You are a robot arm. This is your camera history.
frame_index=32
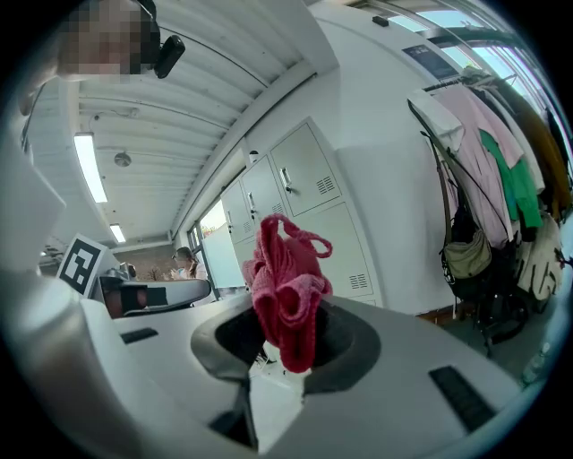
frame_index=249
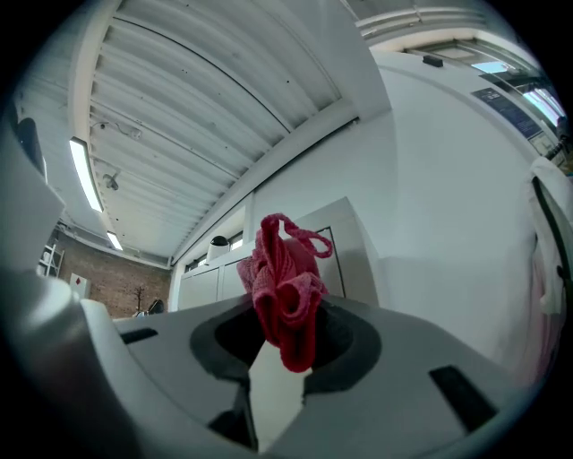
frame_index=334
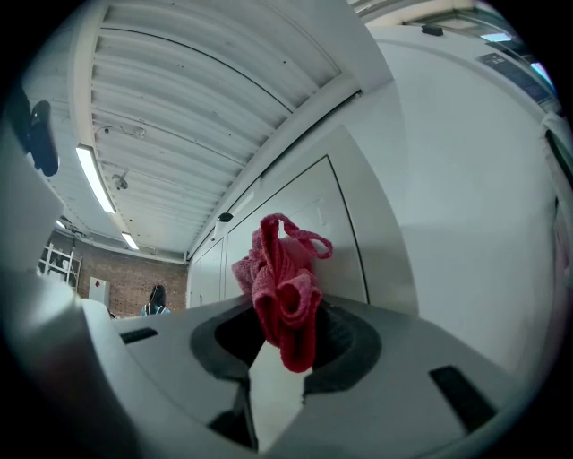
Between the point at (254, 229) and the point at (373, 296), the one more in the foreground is the point at (373, 296).
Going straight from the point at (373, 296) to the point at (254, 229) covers 17.8 cm.
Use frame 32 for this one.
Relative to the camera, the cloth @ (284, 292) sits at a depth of 7.8 cm.
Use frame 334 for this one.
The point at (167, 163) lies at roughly 109.9 cm from the camera.
